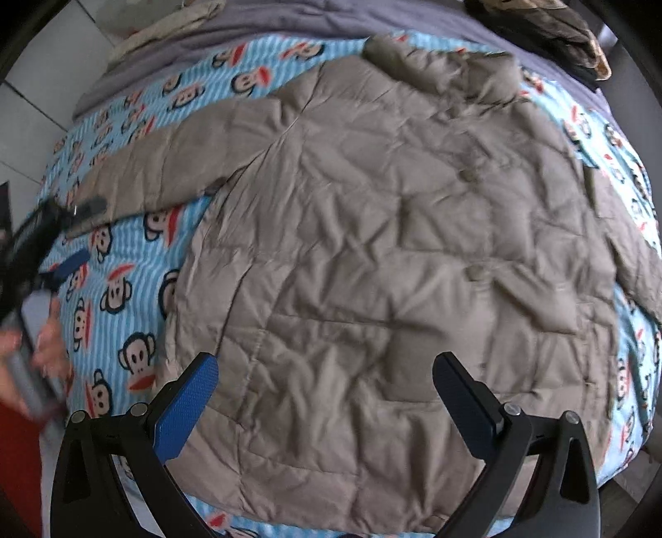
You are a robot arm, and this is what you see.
[request] quick q: the coat at (x=372, y=248) farther from cam than the spot at (x=231, y=106)?
a. No
b. Yes
[reply] a
[request] Need to know the nearer one: the spot at (x=177, y=239) or the spot at (x=395, y=454).
a. the spot at (x=395, y=454)
b. the spot at (x=177, y=239)
[reply] a
[request] Hey, which is nearer the camera, the spot at (x=496, y=305) or the spot at (x=274, y=99)?
a. the spot at (x=274, y=99)
b. the spot at (x=496, y=305)
[reply] b
[request] Find the distance between the spot at (x=194, y=451) and the camera.
a. 17.0 cm
b. 25.4 cm
[reply] a
[request] How far do you reckon the coat at (x=372, y=248) is from the spot at (x=194, y=451)?
a. 24.5 cm
b. 38.2 cm
[reply] a
[request] Where along the depth axis is the spot at (x=416, y=114), counting from the camera?
a. 43.5 cm
b. 12.3 cm
c. 6.5 cm
d. 23.1 cm
[reply] d
[request] Can you measure the spot at (x=395, y=454) to the spot at (x=416, y=114)?
a. 33.9 cm
b. 22.5 cm
c. 14.9 cm
[reply] a
